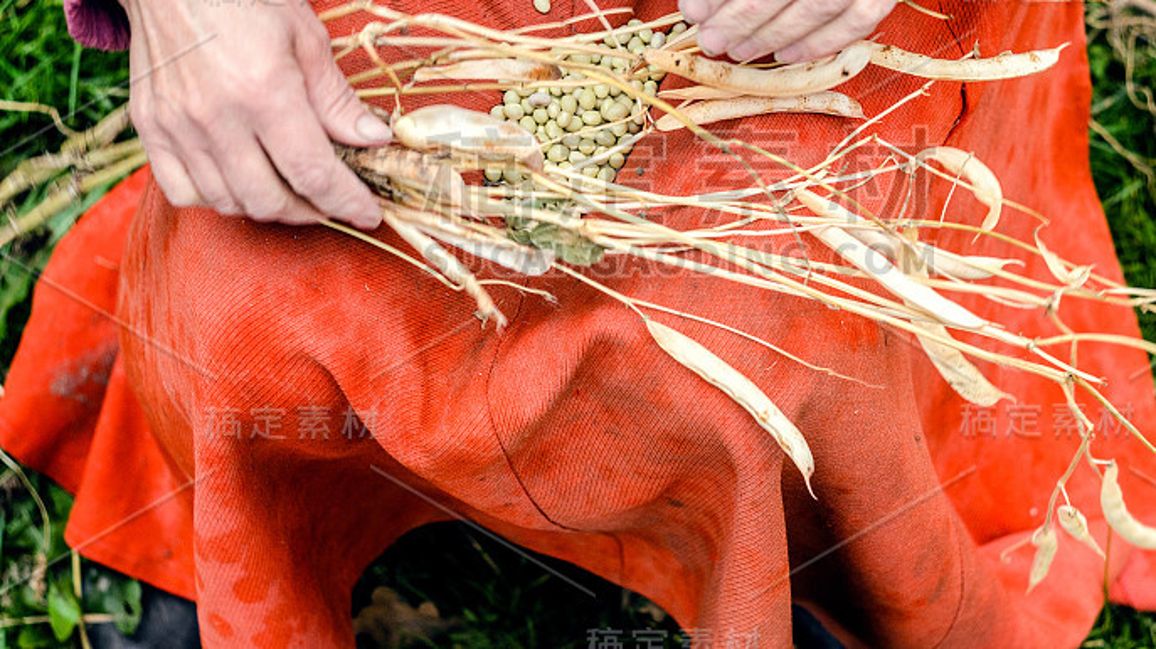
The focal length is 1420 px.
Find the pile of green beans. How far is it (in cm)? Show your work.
Location: (588, 110)
Endpoints: (487, 180), (685, 29)
Span in pixels = √((685 - 487)² + (180 - 29)²) = 249 px
Physical span ≈ 12.2 cm
Distance = focal length · physical span / span in pixels = 1420 · 12.2 / 249 = 69.6 cm
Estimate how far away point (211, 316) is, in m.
0.642
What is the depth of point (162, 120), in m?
0.625
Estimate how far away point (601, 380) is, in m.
0.661
